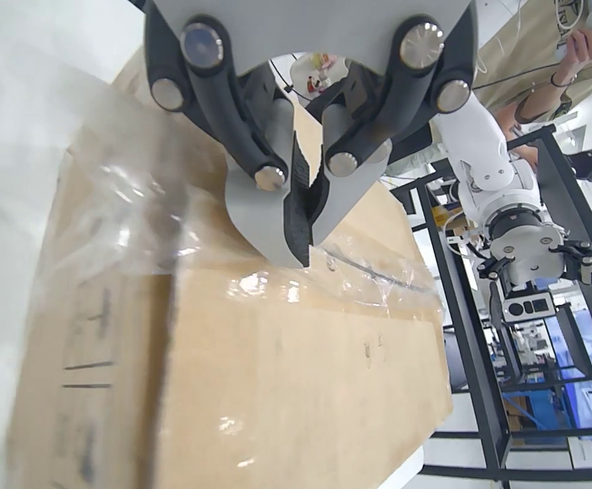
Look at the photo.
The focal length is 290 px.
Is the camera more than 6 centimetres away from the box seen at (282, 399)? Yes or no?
yes

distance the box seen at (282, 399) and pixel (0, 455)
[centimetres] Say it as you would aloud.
seventeen centimetres

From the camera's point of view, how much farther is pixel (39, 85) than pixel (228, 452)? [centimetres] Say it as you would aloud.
fourteen centimetres

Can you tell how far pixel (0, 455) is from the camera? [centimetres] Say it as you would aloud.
fourteen centimetres

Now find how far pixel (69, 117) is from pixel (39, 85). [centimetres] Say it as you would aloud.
three centimetres

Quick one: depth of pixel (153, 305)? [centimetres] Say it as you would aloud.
nine centimetres

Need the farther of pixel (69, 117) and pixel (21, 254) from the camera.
pixel (69, 117)

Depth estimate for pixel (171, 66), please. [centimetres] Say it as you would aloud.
seven centimetres

